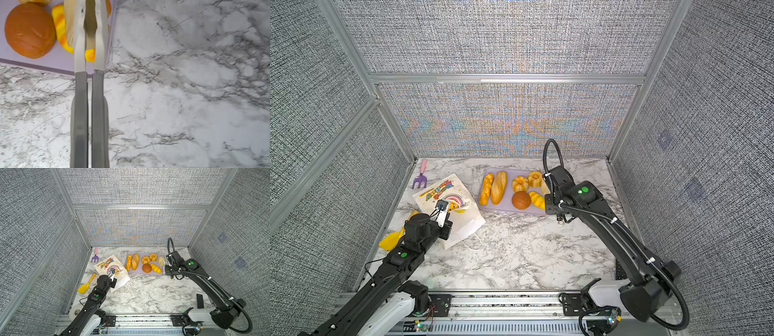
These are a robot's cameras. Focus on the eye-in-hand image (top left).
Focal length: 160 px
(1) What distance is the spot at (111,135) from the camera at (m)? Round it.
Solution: 0.31m
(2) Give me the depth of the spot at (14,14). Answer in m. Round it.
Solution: 0.24m
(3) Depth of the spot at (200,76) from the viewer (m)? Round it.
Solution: 0.37m
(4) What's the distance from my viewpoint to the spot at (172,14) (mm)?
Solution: 366mm
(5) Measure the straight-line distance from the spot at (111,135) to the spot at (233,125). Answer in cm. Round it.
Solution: 25cm
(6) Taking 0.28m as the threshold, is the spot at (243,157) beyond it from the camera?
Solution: Yes
